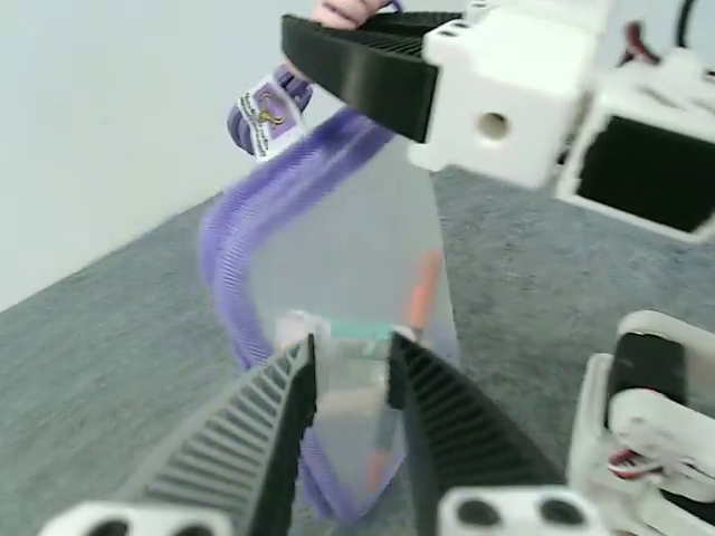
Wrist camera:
- Say which is more distant from the camera: the spot at (630, 267) or the spot at (141, 220).
- The spot at (141, 220)
- Say which is more distant from the camera: the spot at (550, 256) or the spot at (8, 478).
- The spot at (550, 256)
- Say which is more distant from the camera: the spot at (143, 429) or the spot at (170, 478).
- The spot at (143, 429)
- The spot at (8, 478) is how far from the spot at (630, 267)? Report lengths in cm.
- 51.3 centimeters
- Work out how far the spot at (18, 484) is from the camera's viewpoint. Report lengths in cm.
- 33.1 centimeters
- Any idea how far the spot at (18, 484) is from the spot at (170, 478)? Report lengths in cm.
- 33.2 centimeters
- Between the spot at (143, 429) and the spot at (550, 256), how far is it? Report lengths in cm.
- 37.7 centimeters
